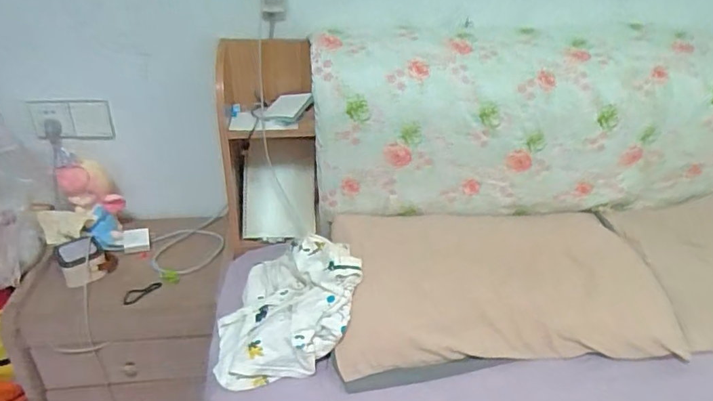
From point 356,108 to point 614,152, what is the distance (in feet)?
1.970

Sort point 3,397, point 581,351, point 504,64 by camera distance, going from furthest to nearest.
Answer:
1. point 3,397
2. point 504,64
3. point 581,351

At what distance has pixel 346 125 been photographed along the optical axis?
3.483 feet

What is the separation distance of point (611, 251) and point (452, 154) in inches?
16.14

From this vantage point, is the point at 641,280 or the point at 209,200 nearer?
the point at 641,280

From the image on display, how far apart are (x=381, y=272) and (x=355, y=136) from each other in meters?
0.282

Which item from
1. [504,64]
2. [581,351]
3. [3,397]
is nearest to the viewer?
[581,351]

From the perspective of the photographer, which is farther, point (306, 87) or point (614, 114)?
point (306, 87)

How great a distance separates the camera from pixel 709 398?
930mm

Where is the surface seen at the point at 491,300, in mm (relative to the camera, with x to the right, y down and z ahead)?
(264, 194, 1016)

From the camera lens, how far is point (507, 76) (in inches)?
42.99

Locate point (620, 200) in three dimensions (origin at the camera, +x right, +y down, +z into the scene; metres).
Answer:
(0.645, 0.001, 1.243)

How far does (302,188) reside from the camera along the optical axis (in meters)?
1.234

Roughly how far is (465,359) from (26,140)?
42.34 inches

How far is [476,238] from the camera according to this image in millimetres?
1110

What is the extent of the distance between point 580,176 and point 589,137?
101 mm

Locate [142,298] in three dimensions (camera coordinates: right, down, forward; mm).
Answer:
(-459, 209, 1167)

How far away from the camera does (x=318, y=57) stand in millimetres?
1060

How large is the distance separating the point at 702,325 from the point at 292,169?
918 mm

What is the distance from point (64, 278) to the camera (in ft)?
3.786

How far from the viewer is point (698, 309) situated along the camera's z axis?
1.055m

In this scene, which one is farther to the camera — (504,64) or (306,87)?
(306,87)

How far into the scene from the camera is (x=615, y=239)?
3.790 ft
